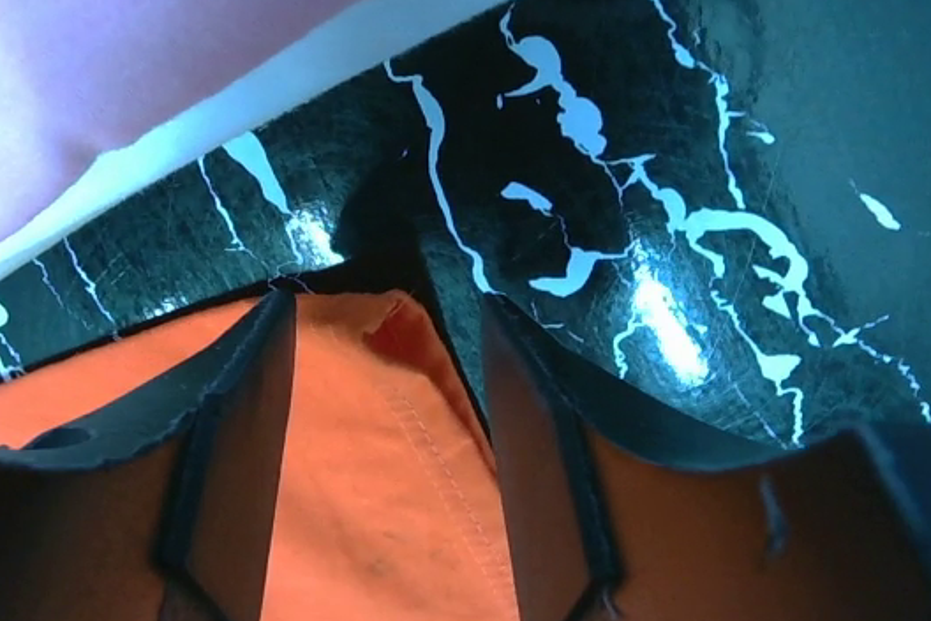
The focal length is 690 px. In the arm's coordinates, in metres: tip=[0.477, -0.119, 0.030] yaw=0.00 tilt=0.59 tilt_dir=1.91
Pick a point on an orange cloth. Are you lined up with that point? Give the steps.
Orange cloth: at (388, 531)
Spot straight below the gripper: (401, 277)
Gap right in the picture ≈ -0.005 m
Gap up in the picture ≈ -0.078 m
Picture right, in the arm's axes = (cos(yaw), sin(yaw)) = (cos(0.00), sin(0.00)) = (1.000, 0.000)
Picture up, in the arm's axes = (-sin(yaw), cos(yaw)) = (0.000, 1.000)
Move = gap right × picture right + gap up × picture up = -0.005 × (1.000, 0.000) + (-0.078) × (0.000, 1.000) = (-0.005, -0.078) m
Goal = tip + move = (0.477, -0.119) + (-0.005, -0.078) = (0.472, -0.197) m
Distance to move = √((-0.005)² + (-0.078)²) = 0.078 m
Lined up (within 0.02 m)? 0.078 ≥ 0.02, so no
